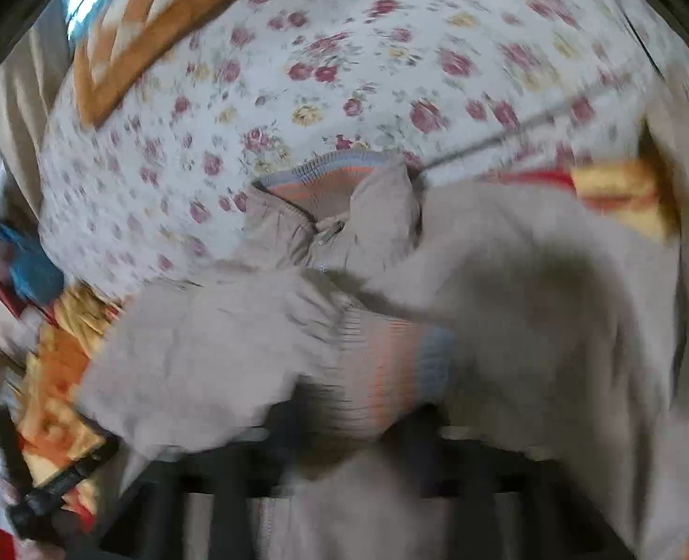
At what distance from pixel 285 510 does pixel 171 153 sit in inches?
14.83

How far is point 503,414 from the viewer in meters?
0.101

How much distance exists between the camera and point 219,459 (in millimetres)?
65

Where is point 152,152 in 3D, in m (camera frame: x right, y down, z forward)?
(-0.257, -0.177, 0.297)

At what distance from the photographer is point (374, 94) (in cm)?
20.9

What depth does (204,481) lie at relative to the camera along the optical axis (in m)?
0.060

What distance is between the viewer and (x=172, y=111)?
0.886ft

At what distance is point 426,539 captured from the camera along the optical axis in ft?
0.257

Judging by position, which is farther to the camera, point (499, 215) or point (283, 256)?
point (283, 256)

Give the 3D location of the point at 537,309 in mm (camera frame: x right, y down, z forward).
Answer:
(97, 13, 121)

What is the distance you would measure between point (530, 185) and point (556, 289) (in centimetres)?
7.6

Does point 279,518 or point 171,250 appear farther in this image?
point 171,250

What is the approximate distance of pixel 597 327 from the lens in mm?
95

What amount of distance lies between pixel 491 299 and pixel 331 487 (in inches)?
4.95

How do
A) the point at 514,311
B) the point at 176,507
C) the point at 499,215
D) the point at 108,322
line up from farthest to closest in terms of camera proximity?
the point at 108,322 > the point at 499,215 > the point at 514,311 > the point at 176,507

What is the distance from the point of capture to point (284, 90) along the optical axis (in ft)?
0.759

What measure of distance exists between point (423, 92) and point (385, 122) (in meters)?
0.042

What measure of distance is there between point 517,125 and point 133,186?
47.5 cm

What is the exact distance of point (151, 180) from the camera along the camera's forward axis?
1.019 feet

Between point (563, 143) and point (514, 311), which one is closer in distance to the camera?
point (514, 311)

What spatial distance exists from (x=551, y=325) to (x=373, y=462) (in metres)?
0.107

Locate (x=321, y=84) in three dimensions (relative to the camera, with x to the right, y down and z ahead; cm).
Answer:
(-2.1, -17.8, 21.9)

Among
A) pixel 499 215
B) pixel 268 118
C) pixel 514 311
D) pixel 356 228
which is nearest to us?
pixel 514 311
